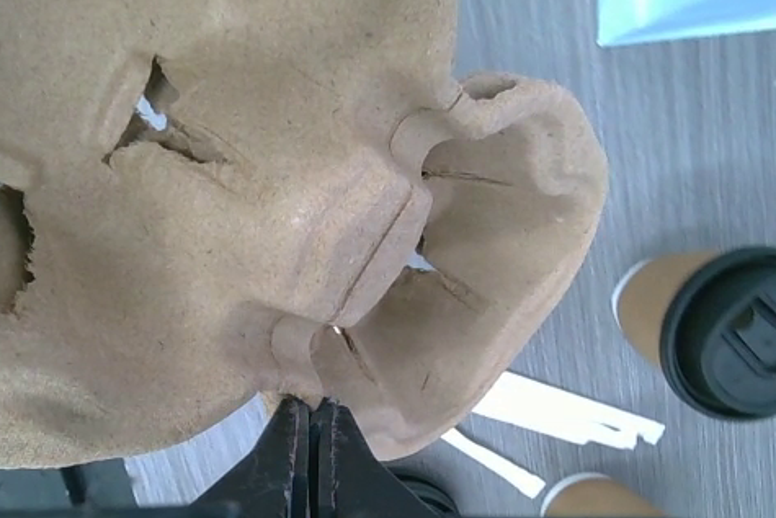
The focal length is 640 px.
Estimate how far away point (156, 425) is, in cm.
12.2
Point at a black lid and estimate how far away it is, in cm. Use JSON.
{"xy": [755, 324], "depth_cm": 30.2}
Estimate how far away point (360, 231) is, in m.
0.12
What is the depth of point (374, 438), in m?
0.15
